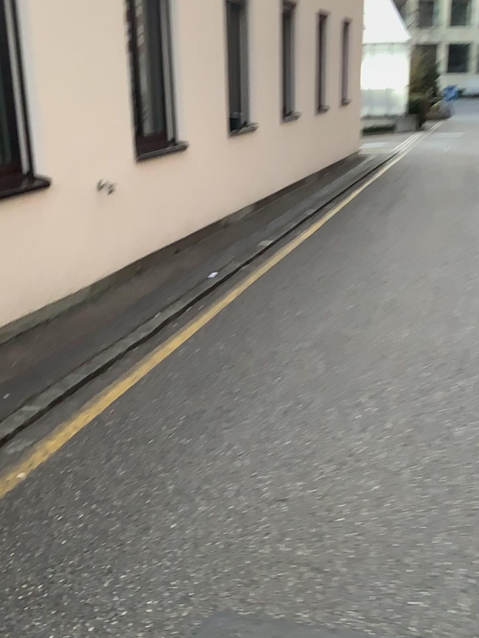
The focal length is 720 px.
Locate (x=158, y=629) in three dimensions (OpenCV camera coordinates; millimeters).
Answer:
(-247, 951, 2239)

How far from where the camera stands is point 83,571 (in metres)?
2.53

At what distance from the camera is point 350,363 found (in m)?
4.36

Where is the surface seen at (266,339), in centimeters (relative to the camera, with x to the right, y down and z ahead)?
(18, 14, 483)

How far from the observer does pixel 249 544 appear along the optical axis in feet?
8.66

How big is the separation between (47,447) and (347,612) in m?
1.76

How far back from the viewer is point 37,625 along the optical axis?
228cm

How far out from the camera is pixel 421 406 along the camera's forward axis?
12.2ft

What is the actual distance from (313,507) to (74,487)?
1023 mm

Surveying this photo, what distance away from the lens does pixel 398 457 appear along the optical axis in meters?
3.22

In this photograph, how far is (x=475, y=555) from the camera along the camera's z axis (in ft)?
8.25

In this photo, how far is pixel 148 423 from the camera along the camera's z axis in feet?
12.1

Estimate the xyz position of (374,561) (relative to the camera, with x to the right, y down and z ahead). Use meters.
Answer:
(0.47, 0.84, 2.50)

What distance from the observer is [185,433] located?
357 cm

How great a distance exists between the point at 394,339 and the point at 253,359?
97 centimetres
